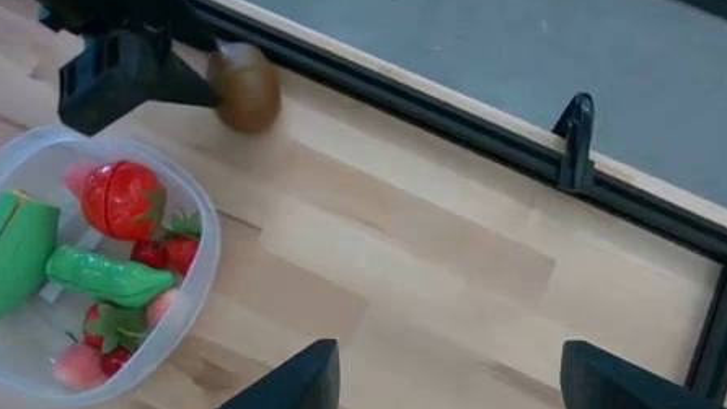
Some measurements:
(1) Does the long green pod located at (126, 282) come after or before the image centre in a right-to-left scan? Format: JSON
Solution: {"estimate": "after"}
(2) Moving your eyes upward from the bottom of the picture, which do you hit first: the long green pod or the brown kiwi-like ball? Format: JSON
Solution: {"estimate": "the long green pod"}
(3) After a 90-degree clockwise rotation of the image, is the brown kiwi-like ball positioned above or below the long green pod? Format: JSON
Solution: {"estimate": "below"}
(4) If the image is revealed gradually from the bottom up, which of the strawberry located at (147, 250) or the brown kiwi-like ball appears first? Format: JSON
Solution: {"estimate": "the strawberry"}
